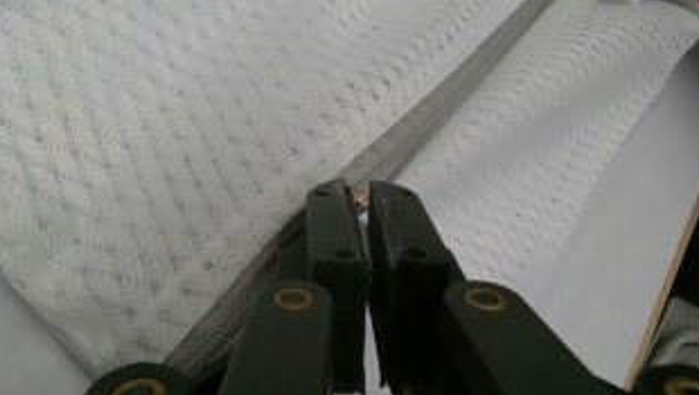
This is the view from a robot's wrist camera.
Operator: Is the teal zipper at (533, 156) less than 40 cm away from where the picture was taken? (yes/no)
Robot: I'd need a view that shows the teal zipper, and this one doesn't.
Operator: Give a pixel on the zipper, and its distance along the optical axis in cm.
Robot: (445, 104), 17.4 cm
